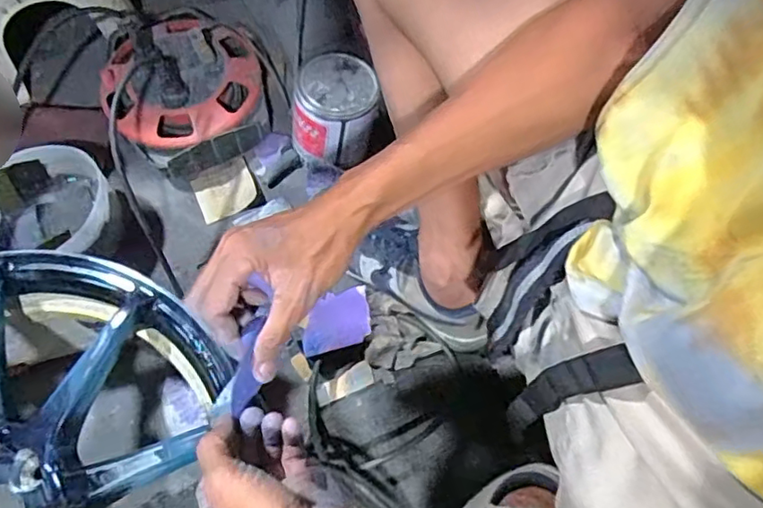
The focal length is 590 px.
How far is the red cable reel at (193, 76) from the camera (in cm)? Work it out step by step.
Edges: (99, 86), (266, 87)
Physical size ≈ 21.8 cm
Size in pixels = sqrt((266 - 99)^2 + (87 - 86)^2) = 167 px
Distance = focal length * physical size / size in pixels = 590 * 21.8 / 167 = 77.0 cm
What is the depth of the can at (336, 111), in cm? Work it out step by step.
Edges: (336, 52), (337, 170)
Physical size ≈ 15.2 cm
Size in pixels = sqrt((337 - 336)^2 + (170 - 52)^2) = 118 px
Distance = focal length * physical size / size in pixels = 590 * 15.2 / 118 = 76.0 cm
